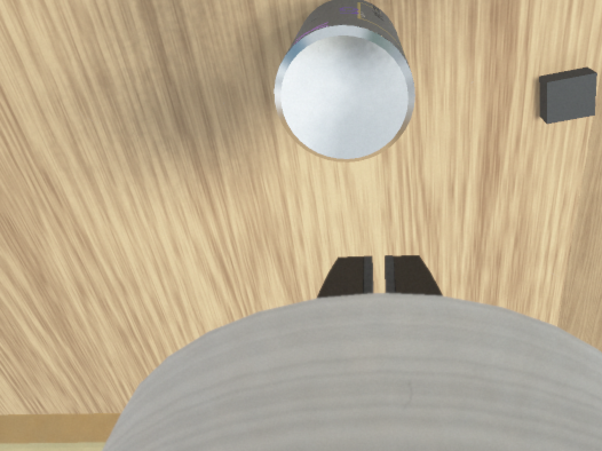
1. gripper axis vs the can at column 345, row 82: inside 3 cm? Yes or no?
yes
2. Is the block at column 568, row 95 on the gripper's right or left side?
right
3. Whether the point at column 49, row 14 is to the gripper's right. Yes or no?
no
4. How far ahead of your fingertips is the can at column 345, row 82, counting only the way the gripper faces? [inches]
5.5 in
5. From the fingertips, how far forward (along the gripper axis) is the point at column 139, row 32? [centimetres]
24.6 cm
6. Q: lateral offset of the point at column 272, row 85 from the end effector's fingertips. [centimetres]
left by 7.5 cm
